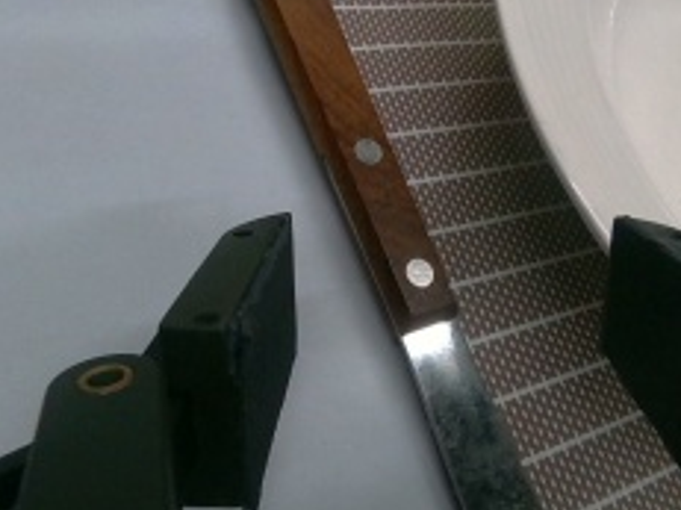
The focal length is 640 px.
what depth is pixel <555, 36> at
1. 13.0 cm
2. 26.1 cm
1. 13.0 cm

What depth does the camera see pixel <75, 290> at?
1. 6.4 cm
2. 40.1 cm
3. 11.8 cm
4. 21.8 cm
3. 11.8 cm

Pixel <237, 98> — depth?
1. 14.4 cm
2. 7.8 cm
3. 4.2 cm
1. 14.4 cm

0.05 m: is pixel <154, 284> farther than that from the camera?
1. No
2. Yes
2. Yes

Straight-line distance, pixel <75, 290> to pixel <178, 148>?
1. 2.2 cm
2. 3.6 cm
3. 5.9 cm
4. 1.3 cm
2. 3.6 cm

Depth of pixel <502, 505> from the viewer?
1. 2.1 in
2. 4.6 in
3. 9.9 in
2. 4.6 in

